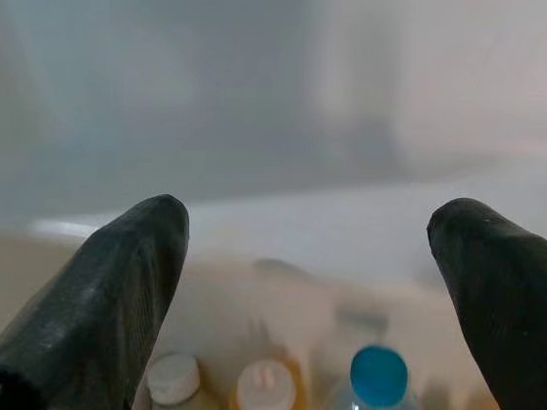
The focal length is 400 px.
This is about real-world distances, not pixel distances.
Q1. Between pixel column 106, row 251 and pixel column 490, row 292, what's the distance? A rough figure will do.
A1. I'd say 7 centimetres.

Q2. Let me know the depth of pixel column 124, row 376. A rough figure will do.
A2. Close to 7 centimetres.

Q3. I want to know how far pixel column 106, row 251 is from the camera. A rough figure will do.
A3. Roughly 7 centimetres.

